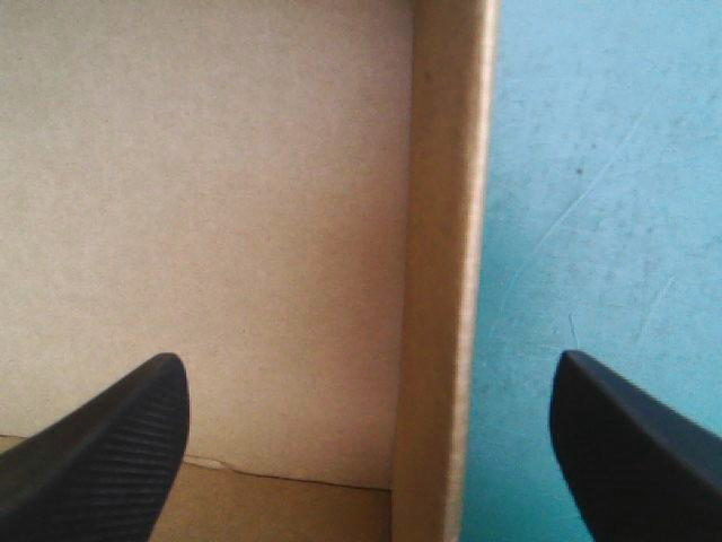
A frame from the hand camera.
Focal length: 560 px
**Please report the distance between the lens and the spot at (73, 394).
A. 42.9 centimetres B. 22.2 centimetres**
B.

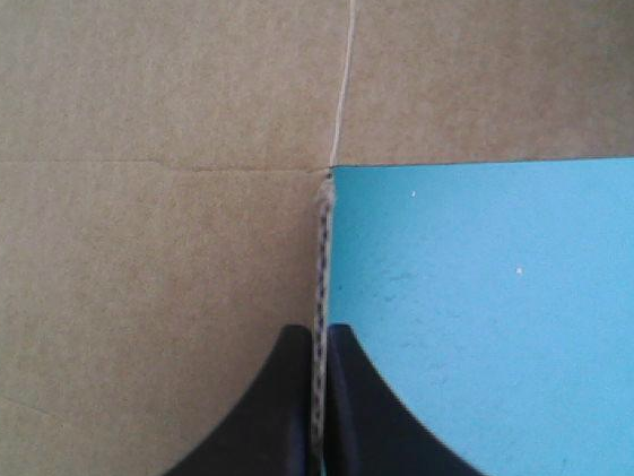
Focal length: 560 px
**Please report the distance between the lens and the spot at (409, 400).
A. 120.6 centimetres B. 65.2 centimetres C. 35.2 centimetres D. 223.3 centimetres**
C.

